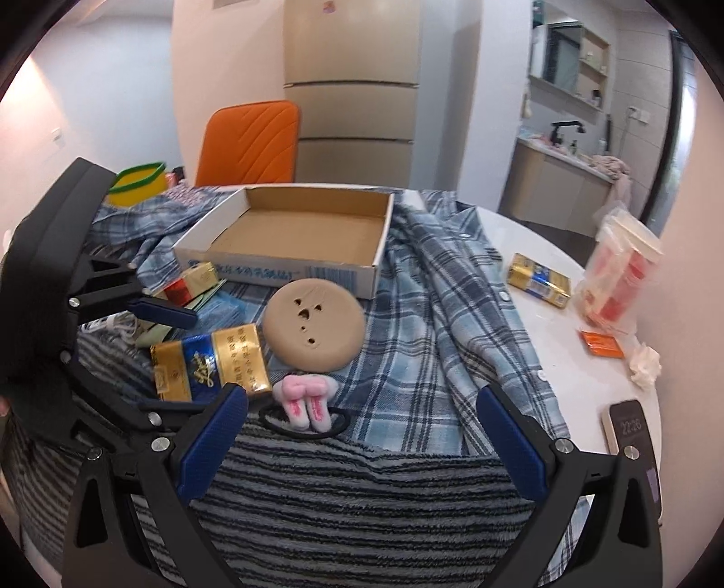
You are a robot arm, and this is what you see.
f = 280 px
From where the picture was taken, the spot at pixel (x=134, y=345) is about 20.5 cm away.
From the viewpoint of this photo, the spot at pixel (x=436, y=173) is 152.1 cm away.
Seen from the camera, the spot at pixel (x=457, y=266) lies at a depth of 26.9 cm.
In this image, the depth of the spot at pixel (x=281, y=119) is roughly 48.1 cm.
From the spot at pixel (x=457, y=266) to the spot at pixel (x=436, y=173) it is 150.9 cm.
